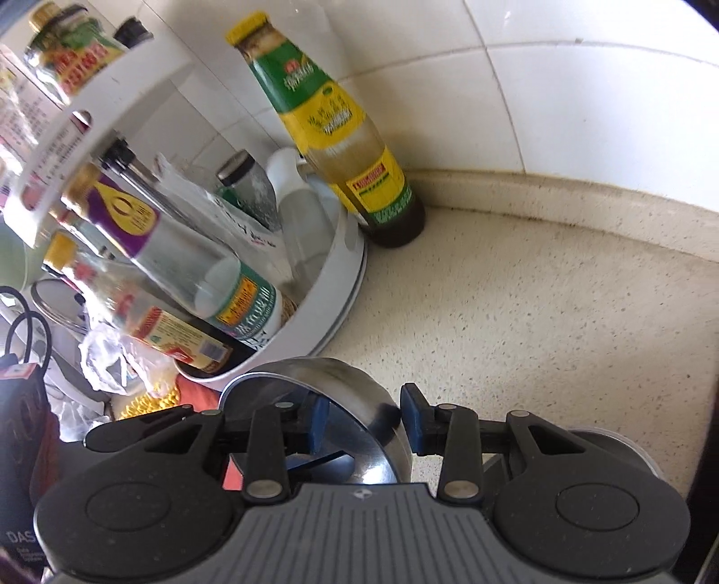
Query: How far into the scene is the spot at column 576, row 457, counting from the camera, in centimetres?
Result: Maybe 6.0 cm.
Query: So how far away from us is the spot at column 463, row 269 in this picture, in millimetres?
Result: Roughly 299 mm from the viewpoint.
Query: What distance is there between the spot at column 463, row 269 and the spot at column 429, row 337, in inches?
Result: Approximately 2.9 in.
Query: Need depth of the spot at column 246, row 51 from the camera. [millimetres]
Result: That's 189 mm.
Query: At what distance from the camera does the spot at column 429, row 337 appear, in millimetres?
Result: About 283 mm.
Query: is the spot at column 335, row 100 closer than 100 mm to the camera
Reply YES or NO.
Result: NO
